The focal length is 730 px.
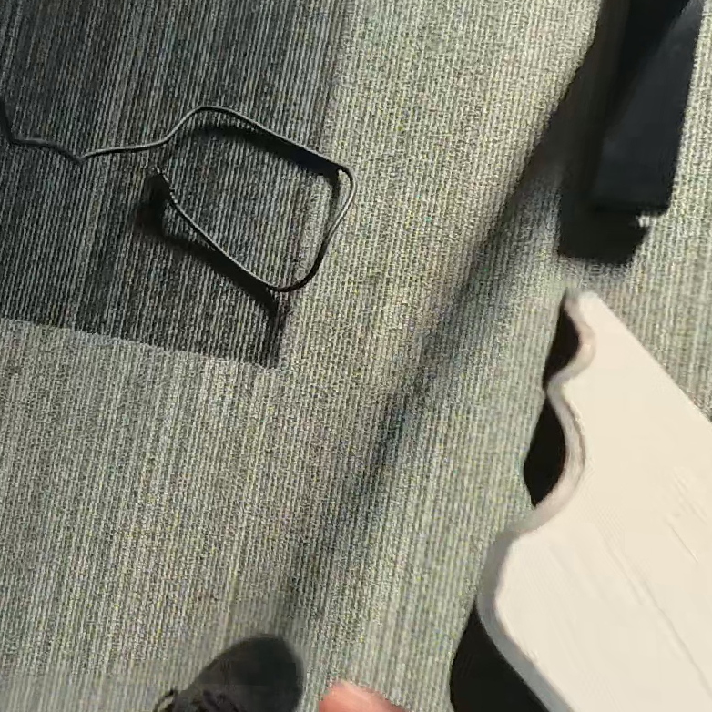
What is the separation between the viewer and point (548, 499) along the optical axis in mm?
93

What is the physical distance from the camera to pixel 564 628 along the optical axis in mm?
77

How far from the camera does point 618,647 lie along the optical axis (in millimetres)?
76

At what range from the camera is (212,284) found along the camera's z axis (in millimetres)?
894

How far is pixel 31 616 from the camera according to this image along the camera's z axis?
837mm

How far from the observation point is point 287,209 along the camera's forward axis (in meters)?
0.908

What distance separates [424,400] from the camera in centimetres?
88.9

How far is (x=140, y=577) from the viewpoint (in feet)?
2.789

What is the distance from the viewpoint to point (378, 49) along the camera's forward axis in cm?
93.4
